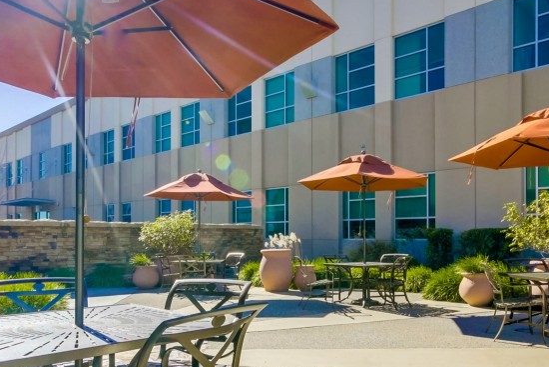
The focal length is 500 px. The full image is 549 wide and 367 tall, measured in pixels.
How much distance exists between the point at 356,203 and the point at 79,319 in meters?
13.4

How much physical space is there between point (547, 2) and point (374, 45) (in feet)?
16.1

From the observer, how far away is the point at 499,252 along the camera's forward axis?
11528 mm

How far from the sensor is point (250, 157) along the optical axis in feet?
63.4

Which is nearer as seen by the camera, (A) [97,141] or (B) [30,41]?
(B) [30,41]

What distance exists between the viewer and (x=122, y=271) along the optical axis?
45.0 feet

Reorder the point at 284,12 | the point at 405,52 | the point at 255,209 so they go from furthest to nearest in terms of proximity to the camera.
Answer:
the point at 255,209 > the point at 405,52 > the point at 284,12

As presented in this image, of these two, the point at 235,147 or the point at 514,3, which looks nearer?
the point at 514,3

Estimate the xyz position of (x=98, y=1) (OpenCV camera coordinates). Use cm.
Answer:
(-119, -122, 349)

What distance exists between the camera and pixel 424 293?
10.1 metres

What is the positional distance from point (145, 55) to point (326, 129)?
43.5ft

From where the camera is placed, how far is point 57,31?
359 cm

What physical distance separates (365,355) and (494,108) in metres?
9.53

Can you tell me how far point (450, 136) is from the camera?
1356 centimetres

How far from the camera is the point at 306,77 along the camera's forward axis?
17793mm

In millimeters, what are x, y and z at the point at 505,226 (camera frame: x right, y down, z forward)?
(5613, 1057, 11974)

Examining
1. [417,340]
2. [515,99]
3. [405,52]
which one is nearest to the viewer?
[417,340]

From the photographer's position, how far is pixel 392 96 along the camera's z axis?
15203 millimetres

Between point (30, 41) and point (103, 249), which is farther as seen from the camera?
point (103, 249)

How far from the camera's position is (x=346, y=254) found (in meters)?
15.1

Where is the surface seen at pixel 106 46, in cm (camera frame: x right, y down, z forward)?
(-124, -100, 377)

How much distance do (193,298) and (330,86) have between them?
45.9 feet

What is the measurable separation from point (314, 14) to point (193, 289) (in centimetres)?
238
